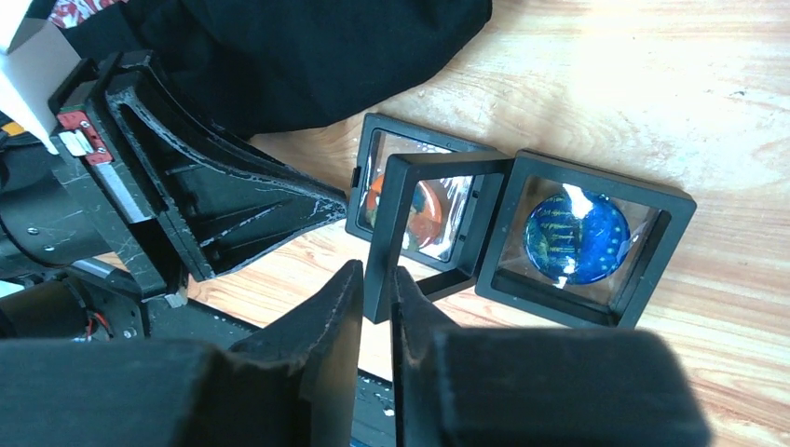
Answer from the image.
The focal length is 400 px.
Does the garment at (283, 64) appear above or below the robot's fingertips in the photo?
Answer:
above
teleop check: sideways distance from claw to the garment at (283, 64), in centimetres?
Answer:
4.6 cm to the left
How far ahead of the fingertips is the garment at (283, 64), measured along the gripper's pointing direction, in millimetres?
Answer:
99 mm
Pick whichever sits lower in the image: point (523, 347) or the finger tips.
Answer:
point (523, 347)
